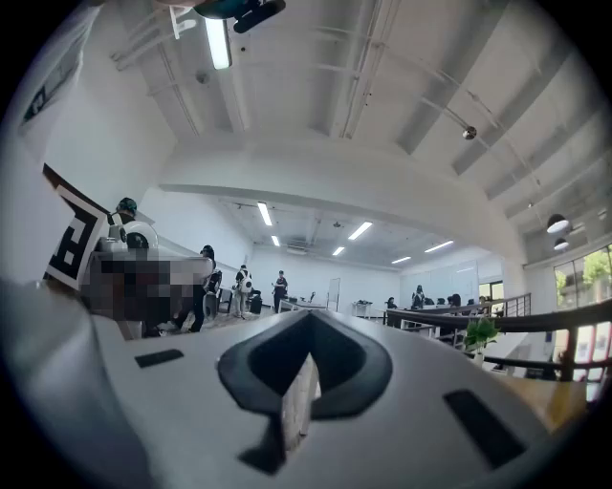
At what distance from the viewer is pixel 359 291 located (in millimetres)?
6235

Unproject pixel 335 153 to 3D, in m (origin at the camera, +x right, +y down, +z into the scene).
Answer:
(0.365, -1.257, 1.866)

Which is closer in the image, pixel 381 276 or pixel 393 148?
pixel 393 148

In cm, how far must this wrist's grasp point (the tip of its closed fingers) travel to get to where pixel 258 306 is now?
519.6

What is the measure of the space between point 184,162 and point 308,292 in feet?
19.40

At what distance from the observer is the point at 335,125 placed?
1789 mm

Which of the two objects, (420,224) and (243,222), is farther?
(243,222)

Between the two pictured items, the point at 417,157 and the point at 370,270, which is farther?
the point at 370,270

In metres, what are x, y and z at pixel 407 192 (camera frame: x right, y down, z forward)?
(1.430, -0.709, 1.811)

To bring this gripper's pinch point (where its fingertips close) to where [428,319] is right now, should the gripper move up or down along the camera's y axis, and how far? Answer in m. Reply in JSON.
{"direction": "down", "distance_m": 0.564}

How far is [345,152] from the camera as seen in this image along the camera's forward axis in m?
1.90

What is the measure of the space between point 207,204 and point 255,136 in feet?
8.01

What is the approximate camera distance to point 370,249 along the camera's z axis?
638.4cm

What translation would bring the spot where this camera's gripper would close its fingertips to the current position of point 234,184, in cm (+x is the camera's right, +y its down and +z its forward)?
(-90.6, -74.0, 147.6)

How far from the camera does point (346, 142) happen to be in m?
1.97

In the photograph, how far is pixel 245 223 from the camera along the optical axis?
523.0cm

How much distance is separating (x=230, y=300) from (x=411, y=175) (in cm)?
540.0

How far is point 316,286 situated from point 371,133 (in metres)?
5.70

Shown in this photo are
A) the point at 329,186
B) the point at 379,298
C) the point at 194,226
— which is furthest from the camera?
the point at 379,298

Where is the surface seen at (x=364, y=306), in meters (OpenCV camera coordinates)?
(2.574, 3.049, 6.168)

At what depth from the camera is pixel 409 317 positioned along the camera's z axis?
1074 mm

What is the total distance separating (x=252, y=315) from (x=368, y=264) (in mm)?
5211

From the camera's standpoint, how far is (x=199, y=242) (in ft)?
10.42

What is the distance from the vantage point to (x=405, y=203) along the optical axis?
1744 millimetres

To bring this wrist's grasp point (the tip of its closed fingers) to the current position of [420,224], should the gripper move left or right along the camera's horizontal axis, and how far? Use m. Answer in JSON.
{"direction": "right", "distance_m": 1.588}

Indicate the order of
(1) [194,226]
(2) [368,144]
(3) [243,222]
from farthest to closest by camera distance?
(3) [243,222], (1) [194,226], (2) [368,144]

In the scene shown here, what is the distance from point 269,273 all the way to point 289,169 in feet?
17.23
